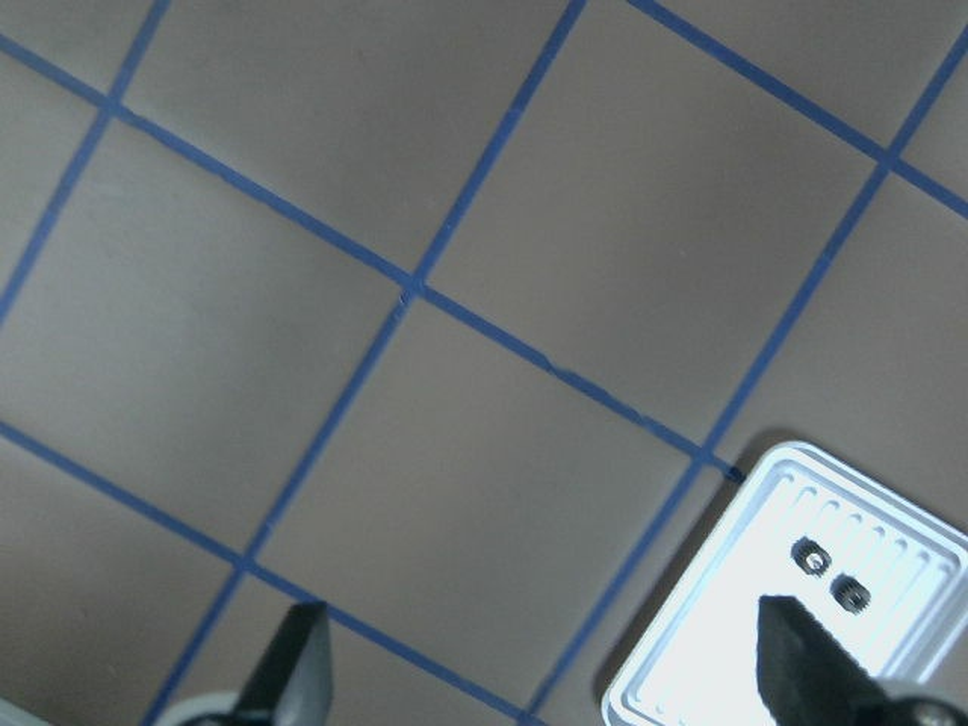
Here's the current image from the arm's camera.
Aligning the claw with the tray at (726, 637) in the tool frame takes 6.4 inches to the right and 7.1 inches down.
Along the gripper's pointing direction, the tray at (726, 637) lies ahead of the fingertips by 13.2 inches.
